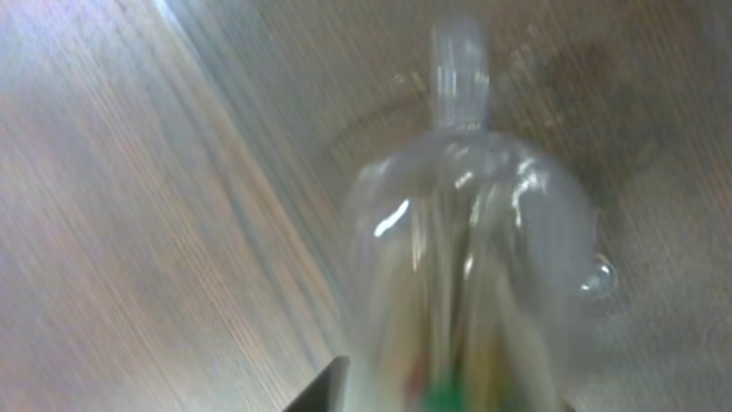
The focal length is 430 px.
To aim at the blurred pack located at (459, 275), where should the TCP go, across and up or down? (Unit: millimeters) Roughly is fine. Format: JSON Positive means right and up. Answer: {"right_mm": 11, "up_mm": 2}
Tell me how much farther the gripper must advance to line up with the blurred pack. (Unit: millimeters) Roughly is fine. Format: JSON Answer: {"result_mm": 40}
